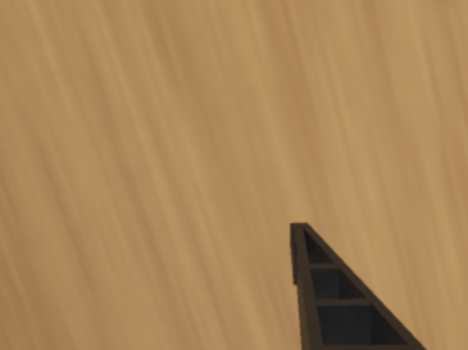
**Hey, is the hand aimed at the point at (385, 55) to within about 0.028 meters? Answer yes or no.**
no

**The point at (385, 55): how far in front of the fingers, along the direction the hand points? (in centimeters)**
6.0 centimeters

